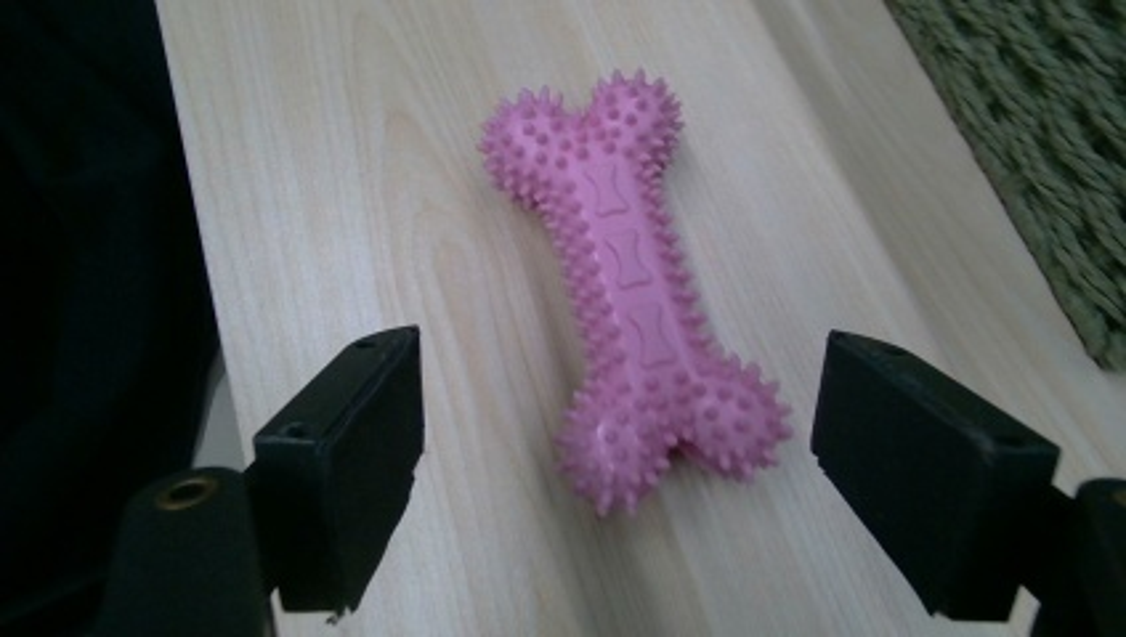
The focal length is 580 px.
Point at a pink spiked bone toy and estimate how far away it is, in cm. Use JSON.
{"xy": [670, 396], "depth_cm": 13.8}
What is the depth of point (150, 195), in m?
0.240
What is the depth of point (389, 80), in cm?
19.4
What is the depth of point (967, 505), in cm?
6.7
